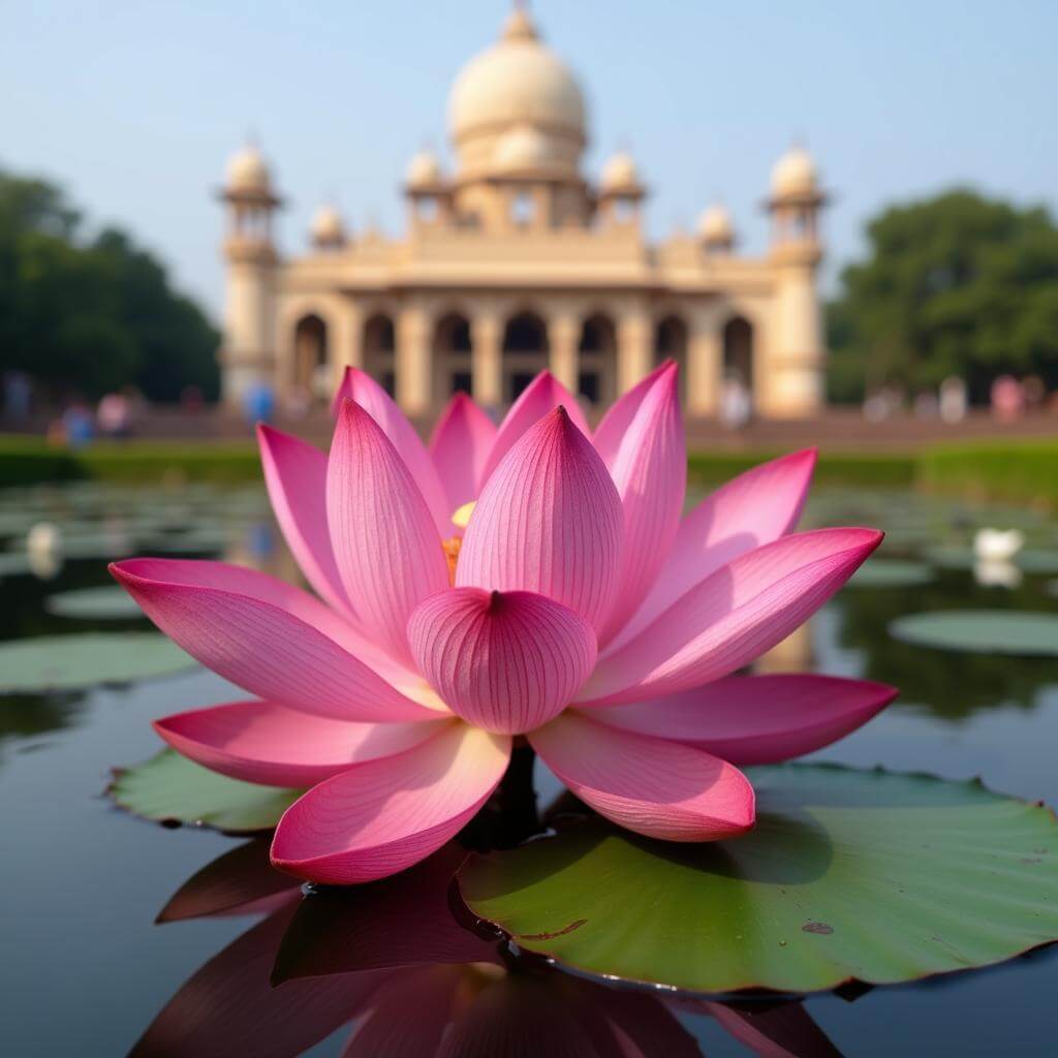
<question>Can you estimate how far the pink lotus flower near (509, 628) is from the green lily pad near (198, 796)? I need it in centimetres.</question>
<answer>approx. 10.1 cm</answer>
